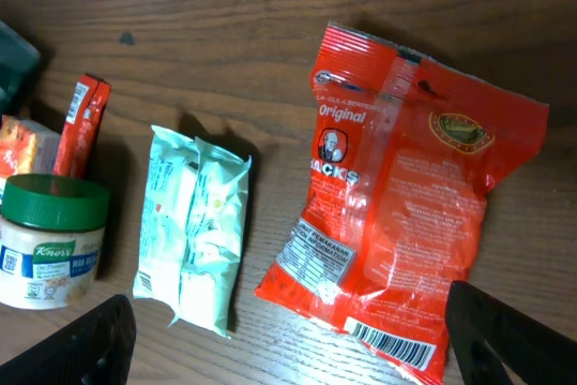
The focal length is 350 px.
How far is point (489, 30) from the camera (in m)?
0.174
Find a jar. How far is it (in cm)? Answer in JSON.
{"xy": [55, 207], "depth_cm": 22.6}
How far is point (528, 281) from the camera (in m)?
0.170
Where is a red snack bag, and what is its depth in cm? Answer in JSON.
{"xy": [426, 133], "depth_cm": 15.4}
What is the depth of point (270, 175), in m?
0.223
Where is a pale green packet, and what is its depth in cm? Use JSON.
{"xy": [197, 178], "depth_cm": 21.3}
